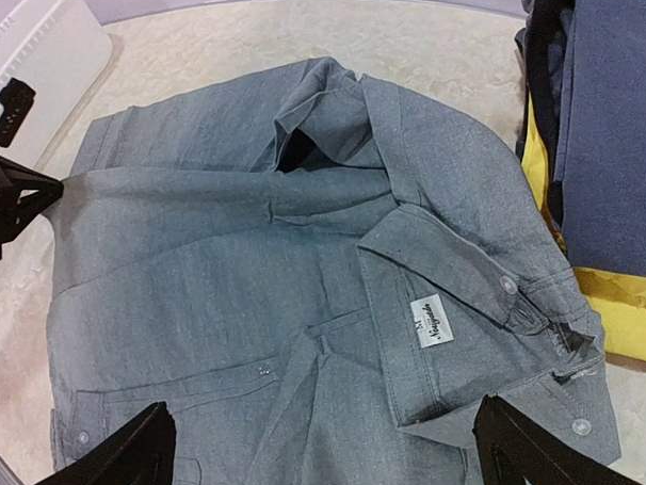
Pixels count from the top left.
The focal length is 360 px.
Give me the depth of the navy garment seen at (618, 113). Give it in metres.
Approximately 0.147 m.
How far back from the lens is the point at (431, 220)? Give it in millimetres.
I'd say 242 mm.
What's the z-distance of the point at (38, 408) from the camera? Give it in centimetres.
Looks like 29.3 cm.
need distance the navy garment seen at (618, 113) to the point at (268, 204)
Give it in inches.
Somewhere around 10.2 in.
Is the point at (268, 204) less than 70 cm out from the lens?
Yes
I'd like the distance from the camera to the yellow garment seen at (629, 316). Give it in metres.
Looks like 0.178 m.
